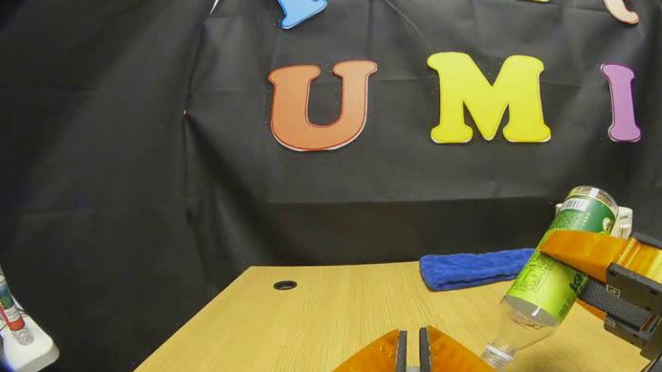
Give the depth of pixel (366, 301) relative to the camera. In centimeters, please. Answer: The z-distance from the camera to pixel (366, 301) is 52.4 cm.
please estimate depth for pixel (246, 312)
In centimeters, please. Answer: Measured from the camera, pixel (246, 312) is 50.4 cm away.
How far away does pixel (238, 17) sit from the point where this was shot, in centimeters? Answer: Seen from the camera, pixel (238, 17) lies at a depth of 86.3 cm.
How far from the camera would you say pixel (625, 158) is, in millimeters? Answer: In this image, the depth of pixel (625, 158) is roughly 570 mm.
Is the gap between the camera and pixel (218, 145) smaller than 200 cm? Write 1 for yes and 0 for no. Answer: 1
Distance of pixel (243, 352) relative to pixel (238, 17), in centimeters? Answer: Straight-line distance, pixel (238, 17) to pixel (243, 352): 105.2 cm.
